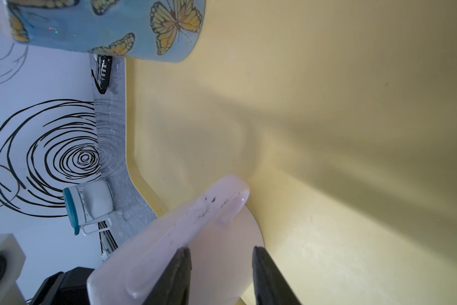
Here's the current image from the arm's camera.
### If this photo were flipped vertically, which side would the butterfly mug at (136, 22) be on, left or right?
left

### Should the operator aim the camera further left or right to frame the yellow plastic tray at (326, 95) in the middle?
right

